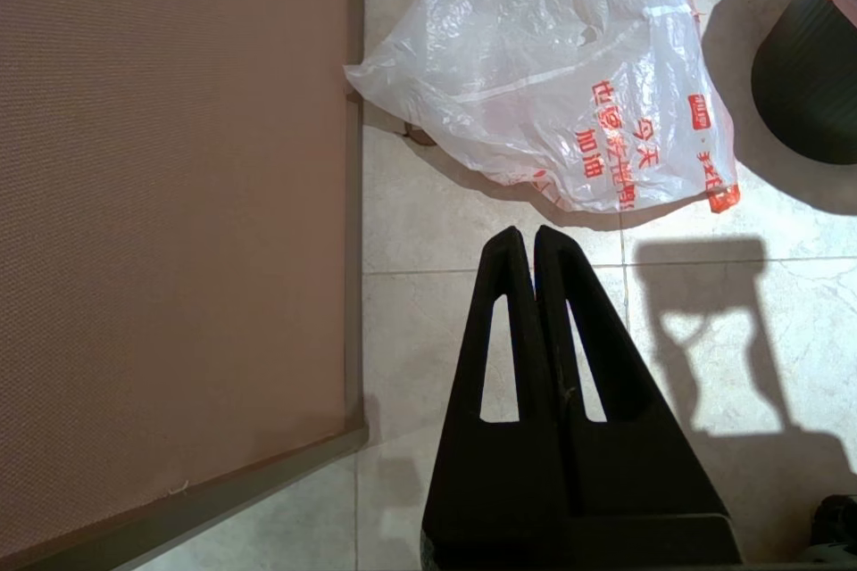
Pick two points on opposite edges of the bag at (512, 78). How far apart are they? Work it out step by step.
Real size ≈ 37.9 cm
Edges: (347, 78), (709, 78)
Size in the image = 709 - 347 = 362 px
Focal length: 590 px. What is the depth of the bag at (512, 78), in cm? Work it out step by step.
Distance from the camera = focal length · real size / size in the image = 590 · 37.9 / 362 = 61.8 cm
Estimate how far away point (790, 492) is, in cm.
62.0
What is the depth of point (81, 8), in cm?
28.3
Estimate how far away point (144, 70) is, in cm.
31.9
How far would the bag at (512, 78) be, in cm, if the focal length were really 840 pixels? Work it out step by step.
Distance from the camera = focal length · real size / size in the image = 840 · 37.9 / 362 = 87.9 cm
